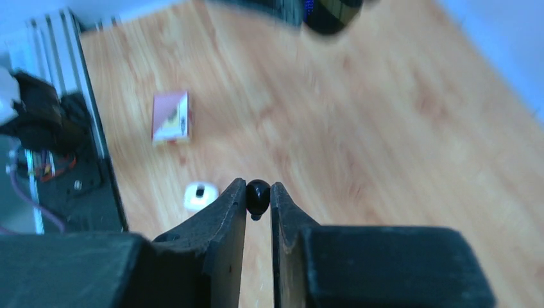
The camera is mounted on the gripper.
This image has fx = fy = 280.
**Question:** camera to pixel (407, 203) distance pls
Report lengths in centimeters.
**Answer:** ~43.7 cm.

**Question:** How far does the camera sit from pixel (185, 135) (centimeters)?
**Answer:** ~46.5 cm.

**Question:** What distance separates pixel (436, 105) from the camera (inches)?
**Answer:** ~19.2 in.

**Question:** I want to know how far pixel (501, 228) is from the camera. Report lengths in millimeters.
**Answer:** ~420 mm.

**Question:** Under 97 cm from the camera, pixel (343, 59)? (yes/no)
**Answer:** Yes.

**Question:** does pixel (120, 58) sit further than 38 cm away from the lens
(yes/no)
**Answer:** Yes.

